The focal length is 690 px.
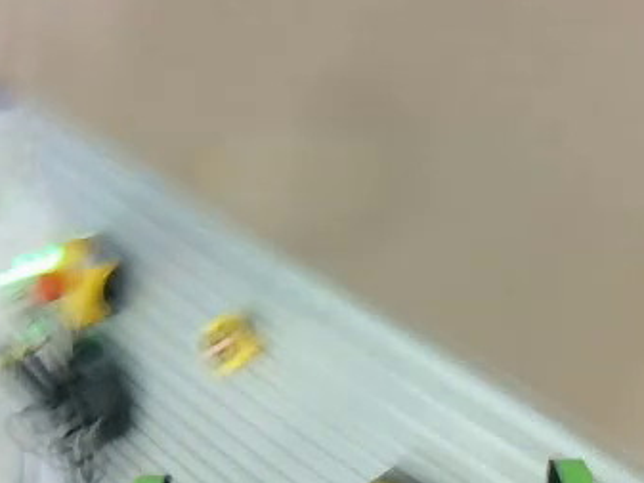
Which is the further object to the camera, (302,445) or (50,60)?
(302,445)

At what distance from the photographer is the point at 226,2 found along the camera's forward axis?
487 millimetres

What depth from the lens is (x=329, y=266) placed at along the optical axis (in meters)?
0.461

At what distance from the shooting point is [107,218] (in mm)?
834

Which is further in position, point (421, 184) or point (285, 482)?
point (285, 482)

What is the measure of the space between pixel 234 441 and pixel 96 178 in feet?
1.205

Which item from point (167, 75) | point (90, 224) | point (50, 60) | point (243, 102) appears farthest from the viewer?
point (90, 224)

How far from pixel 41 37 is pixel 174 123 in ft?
0.752

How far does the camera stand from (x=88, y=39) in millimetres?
594

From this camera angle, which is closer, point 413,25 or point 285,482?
point 413,25

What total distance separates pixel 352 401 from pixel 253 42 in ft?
1.123

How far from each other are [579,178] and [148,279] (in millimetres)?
570

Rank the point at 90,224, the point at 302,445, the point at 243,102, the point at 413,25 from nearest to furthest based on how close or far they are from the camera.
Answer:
1. the point at 413,25
2. the point at 243,102
3. the point at 302,445
4. the point at 90,224

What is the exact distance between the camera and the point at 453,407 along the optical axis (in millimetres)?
572

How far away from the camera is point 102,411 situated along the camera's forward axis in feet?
2.804

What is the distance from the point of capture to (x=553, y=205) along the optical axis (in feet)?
1.191

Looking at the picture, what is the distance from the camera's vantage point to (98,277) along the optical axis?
2.612 ft

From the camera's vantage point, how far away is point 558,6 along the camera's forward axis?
0.344 meters

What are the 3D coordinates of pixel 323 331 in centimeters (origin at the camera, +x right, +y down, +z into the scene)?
(0.2, 8.4, 64.9)

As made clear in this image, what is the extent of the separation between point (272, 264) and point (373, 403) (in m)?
0.168

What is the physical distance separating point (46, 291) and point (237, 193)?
39.2 centimetres

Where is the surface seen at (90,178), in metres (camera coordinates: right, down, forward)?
(-0.293, -0.082, 0.847)

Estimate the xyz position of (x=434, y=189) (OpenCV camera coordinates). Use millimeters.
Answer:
(66, -31, 406)
